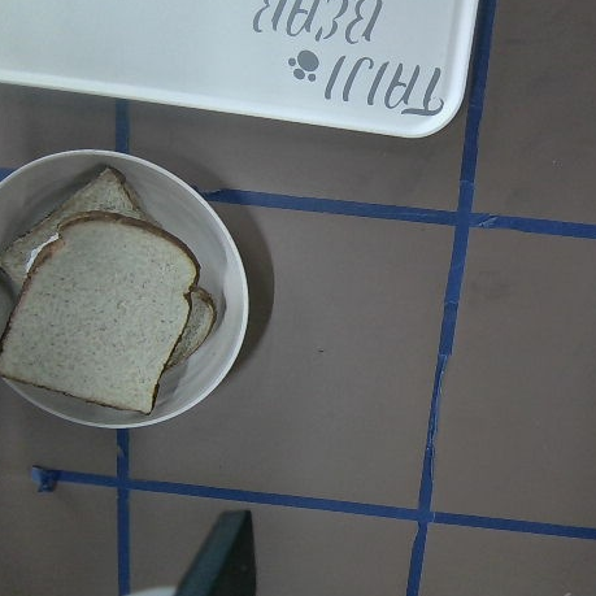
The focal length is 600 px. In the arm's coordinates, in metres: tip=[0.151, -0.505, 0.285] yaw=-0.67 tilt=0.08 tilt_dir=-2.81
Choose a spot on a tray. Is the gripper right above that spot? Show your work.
Tray: pixel (347, 60)
Where the gripper would land: (421, 313)
Gap right in the image: about -0.047 m
Gap up in the image: about 0.176 m
Image right, in the arm's axes = (cos(yaw), sin(yaw)) = (cos(-0.67), sin(-0.67)) = (0.784, -0.621)
Image up, in the arm's axes = (-sin(yaw), cos(yaw)) = (0.621, 0.784)
Move = gap right * image right + gap up * image up = -0.047 * (0.784, -0.621) + 0.176 * (0.621, 0.784) = (0.072, 0.167) m
New position = tip + move = (0.151, -0.505) + (0.072, 0.167) = (0.223, -0.338) m
Distance to move = sqrt(0.072^2 + 0.167^2) = 0.182 m
Lined up (within 0.02 m)? 0.182 >= 0.02, so no
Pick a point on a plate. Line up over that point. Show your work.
Plate: pixel (35, 190)
Where the gripper would land: (421, 313)
Gap right in the image: about -0.259 m
Gap up in the image: about 0.096 m
Image right, in the arm's axes = (cos(yaw), sin(yaw)) = (cos(-0.67), sin(-0.67)) = (0.784, -0.621)
Image up, in the arm's axes = (-sin(yaw), cos(yaw)) = (0.621, 0.784)
Move = gap right * image right + gap up * image up = -0.259 * (0.784, -0.621) + 0.096 * (0.621, 0.784) = (-0.143, 0.236) m
New position = tip + move = (0.151, -0.505) + (-0.143, 0.236) = (0.008, -0.269) m
Distance to move = sqrt((-0.143)^2 + 0.236^2) = 0.276 m
Lined up before the move (within 0.02 m)? 0.276 >= 0.02, so no
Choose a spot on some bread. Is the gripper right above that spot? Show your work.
Bread: pixel (101, 310)
Where the gripper would land: (421, 313)
Gap right in the image: about -0.212 m
Gap up in the image: about 0.015 m
Image right, in the arm's axes = (cos(yaw), sin(yaw)) = (cos(-0.67), sin(-0.67)) = (0.784, -0.621)
Image up, in the arm's axes = (-sin(yaw), cos(yaw)) = (0.621, 0.784)
Move = gap right * image right + gap up * image up = -0.212 * (0.784, -0.621) + 0.015 * (0.621, 0.784) = (-0.157, 0.143) m
New position = tip + move = (0.151, -0.505) + (-0.157, 0.143) = (-0.006, -0.362) m
Distance to move = sqrt((-0.157)^2 + 0.143^2) = 0.212 m
Lined up (within 0.02 m)? 0.212 >= 0.02, so no
